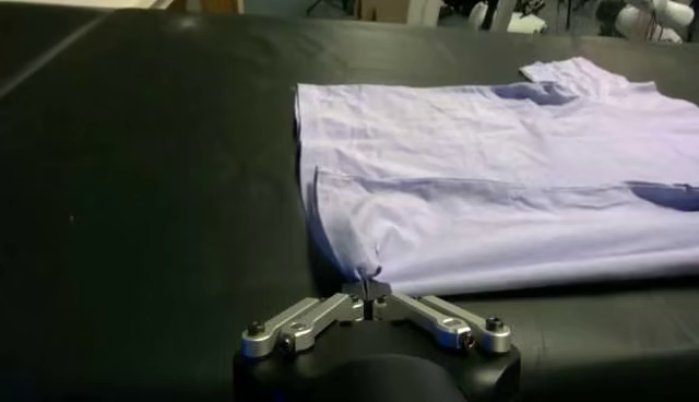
How far from the camera would you say point [573, 279] is?
(A) 17.6 inches
(B) 10.6 inches
(B) 10.6 inches
So which is further, point [25, 308] or point [593, 233]?
(A) point [25, 308]
(B) point [593, 233]
(B) point [593, 233]
What distance is point [517, 63] from the camera at?
(A) 10.1 inches
(B) 21.2 inches
(C) 14.6 inches
(B) 21.2 inches
Could you estimate how far point [201, 27] is from the camera?
(A) 10.7 inches
(B) 5.5 inches
(C) 20.9 inches
(C) 20.9 inches
